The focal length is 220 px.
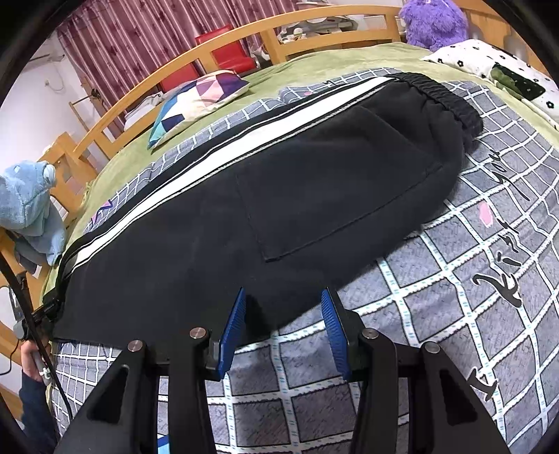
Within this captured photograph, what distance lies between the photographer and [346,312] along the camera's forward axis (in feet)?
0.299

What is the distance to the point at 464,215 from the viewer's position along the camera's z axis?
0.427 feet

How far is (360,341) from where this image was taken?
73mm

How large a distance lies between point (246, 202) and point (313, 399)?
0.577 ft

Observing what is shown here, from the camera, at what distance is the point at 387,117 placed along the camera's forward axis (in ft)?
0.605

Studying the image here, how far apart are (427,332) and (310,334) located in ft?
0.247

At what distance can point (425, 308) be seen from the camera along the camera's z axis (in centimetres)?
10.9

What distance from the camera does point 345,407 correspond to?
93mm

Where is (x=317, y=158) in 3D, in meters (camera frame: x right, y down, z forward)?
(0.035, -0.082, 0.209)

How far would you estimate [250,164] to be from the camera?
0.813 ft

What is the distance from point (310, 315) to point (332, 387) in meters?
0.050

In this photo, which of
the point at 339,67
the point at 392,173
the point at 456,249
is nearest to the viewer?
the point at 456,249

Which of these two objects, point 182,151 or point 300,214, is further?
point 182,151

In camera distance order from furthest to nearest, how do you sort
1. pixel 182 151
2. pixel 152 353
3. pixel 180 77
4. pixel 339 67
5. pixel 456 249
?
1. pixel 180 77
2. pixel 339 67
3. pixel 182 151
4. pixel 456 249
5. pixel 152 353

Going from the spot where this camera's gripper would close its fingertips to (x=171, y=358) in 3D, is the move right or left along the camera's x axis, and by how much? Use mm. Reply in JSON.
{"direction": "left", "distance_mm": 41}

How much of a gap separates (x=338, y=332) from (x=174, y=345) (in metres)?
0.067

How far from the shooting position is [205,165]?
0.271m

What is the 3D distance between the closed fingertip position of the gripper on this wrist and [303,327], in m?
0.025

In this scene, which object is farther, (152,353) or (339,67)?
(339,67)

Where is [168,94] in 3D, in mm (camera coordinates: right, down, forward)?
(-962, -1201, 1309)

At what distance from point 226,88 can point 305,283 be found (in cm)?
63.4

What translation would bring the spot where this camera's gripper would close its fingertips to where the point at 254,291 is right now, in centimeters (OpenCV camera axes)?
(-2.1, 0.0, 1.6)

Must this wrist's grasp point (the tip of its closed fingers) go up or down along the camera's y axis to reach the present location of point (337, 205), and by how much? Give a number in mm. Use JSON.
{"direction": "up", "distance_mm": 62}

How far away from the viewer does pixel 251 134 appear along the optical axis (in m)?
0.266

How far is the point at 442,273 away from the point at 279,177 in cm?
17.0

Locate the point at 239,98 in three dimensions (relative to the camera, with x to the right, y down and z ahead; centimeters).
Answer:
(-13.2, -41.7, 53.6)

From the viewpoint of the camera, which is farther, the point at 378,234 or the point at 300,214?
the point at 300,214
